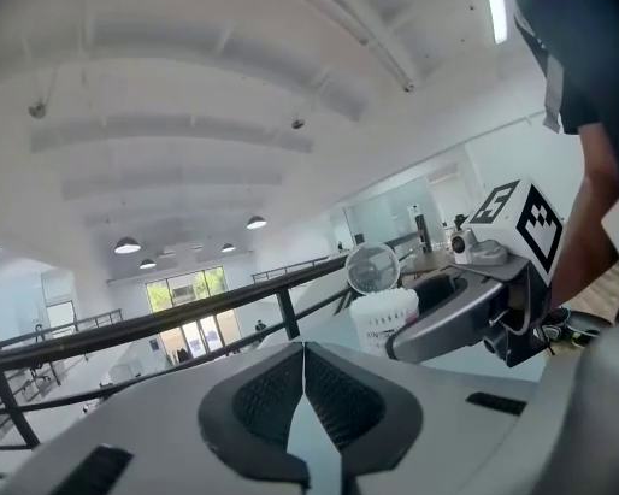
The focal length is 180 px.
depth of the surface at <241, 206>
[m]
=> The depth is 5.829m.
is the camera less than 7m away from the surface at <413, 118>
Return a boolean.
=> True
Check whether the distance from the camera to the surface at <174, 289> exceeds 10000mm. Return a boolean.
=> False
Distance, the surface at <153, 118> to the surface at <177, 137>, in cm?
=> I'd say 62.5cm.
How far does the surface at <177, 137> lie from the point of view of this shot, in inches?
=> The surface at <177, 137> sits about 104.9in away.
